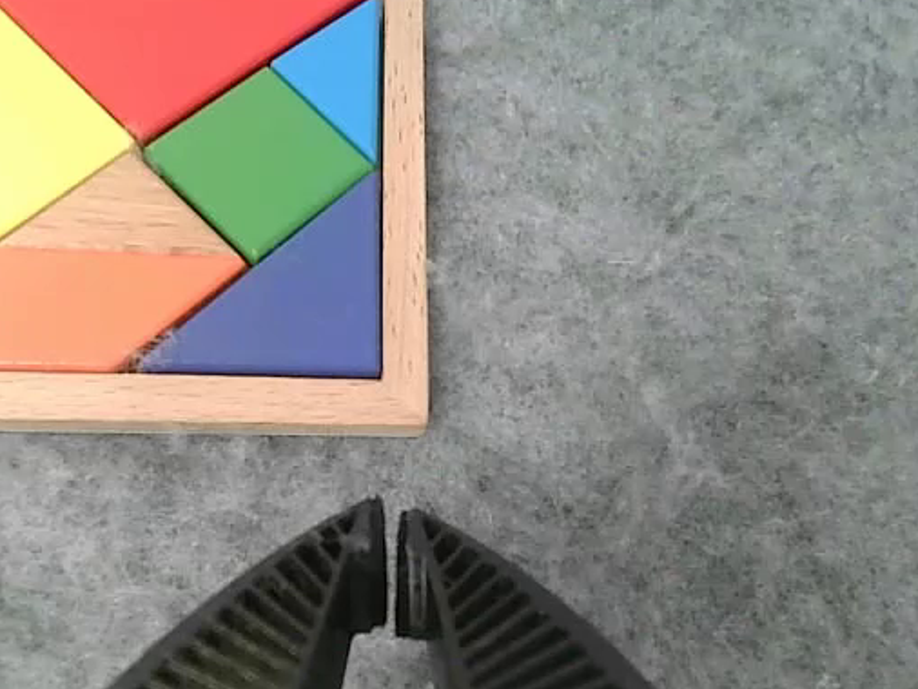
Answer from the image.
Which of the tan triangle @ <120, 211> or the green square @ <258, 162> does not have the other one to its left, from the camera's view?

the tan triangle

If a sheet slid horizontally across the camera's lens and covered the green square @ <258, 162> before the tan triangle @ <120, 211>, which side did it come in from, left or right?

right

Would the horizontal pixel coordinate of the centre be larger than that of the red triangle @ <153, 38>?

yes

